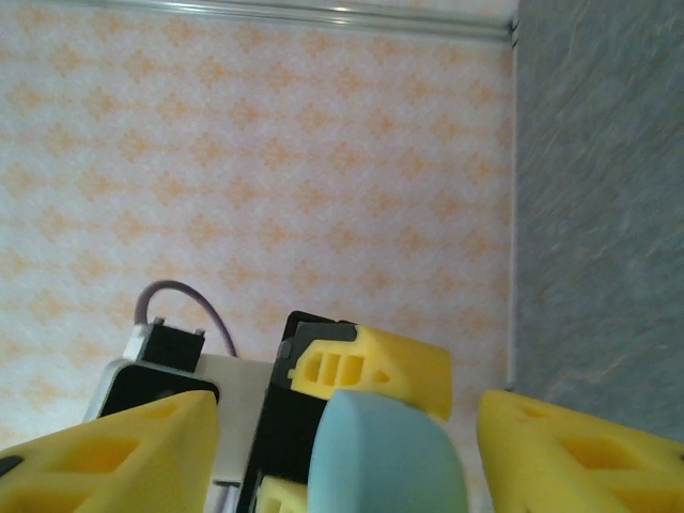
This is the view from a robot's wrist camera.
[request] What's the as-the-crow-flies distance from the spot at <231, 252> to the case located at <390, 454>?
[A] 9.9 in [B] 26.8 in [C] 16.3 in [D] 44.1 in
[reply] [B] 26.8 in
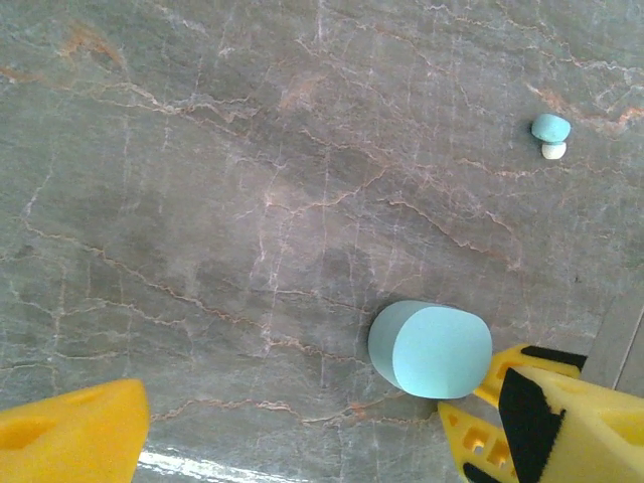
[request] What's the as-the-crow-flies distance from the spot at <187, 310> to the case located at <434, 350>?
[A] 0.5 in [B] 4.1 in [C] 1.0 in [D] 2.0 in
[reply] [B] 4.1 in
